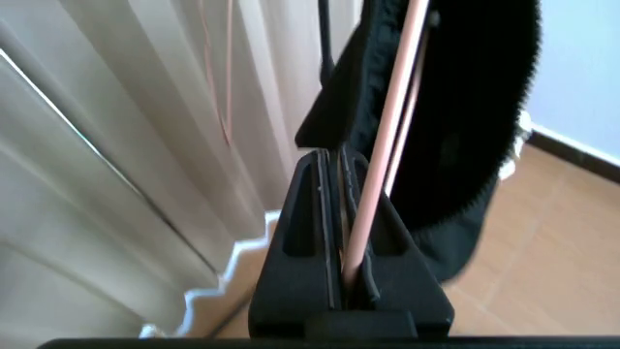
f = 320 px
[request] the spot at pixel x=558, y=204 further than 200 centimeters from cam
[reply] No.
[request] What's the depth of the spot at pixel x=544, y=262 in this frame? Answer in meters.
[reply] Roughly 1.145 meters from the viewpoint.
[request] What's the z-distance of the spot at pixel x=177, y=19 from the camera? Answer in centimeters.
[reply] It's about 64.6 centimeters away.
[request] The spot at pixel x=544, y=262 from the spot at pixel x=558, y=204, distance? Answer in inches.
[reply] 11.2 inches
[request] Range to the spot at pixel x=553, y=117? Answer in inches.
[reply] I'd estimate 52.6 inches.
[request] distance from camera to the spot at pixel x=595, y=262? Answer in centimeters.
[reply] Maybe 112.2 centimeters.
